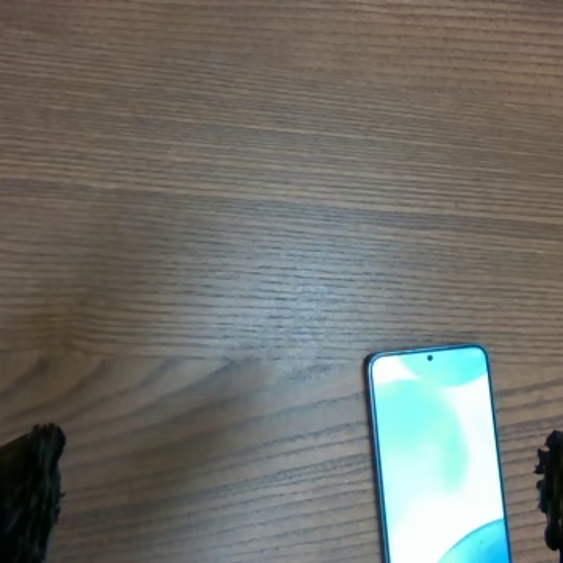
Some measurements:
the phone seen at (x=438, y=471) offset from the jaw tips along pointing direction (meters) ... 0.138
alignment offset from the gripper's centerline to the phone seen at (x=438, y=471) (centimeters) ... right by 7.5, then down by 14.9
